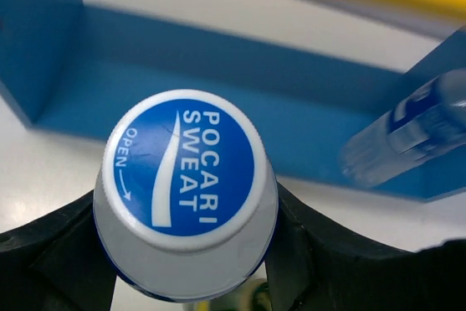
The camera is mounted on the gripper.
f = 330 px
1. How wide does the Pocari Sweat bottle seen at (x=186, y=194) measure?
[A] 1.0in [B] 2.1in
B
